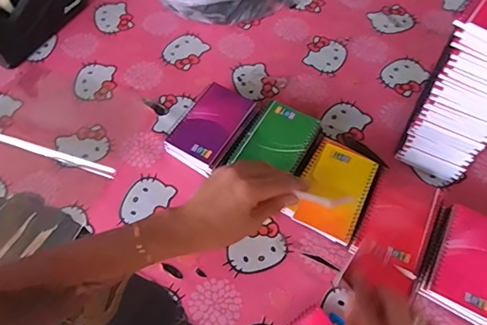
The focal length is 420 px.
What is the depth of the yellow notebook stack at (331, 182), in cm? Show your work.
Edge pixels: (354, 151), (314, 230)
Physical size ~ 12.8 cm
Size in pixels = sqrt((354 - 314)**2 + (230 - 151)**2) = 89 px
Depth = focal length * physical size / size in pixels = 420 * 12.8 / 89 = 60.4 cm
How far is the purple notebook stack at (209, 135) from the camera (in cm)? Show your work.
Edge pixels: (235, 91), (183, 163)
Physical size ~ 13.9 cm
Size in pixels = sqrt((235 - 183)**2 + (163 - 91)**2) = 89 px
Depth = focal length * physical size / size in pixels = 420 * 13.9 / 89 = 65.6 cm
